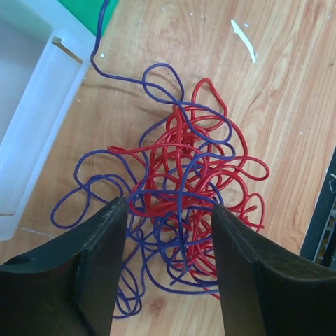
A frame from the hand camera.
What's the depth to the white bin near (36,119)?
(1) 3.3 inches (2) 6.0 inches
2
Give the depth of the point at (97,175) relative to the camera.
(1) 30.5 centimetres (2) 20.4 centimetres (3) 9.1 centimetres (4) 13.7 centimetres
2
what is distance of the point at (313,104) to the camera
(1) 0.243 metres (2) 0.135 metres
1
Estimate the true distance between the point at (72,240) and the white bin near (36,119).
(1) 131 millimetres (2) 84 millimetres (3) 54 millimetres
2
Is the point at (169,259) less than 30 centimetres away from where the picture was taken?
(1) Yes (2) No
1
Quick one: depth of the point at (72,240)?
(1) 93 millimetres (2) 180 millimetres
1
